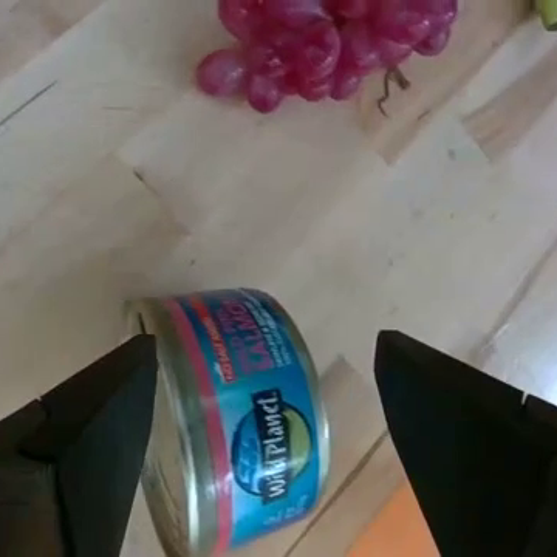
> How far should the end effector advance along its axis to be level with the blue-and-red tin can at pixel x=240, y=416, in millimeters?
13
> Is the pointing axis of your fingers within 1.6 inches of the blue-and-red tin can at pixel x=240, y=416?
Yes.
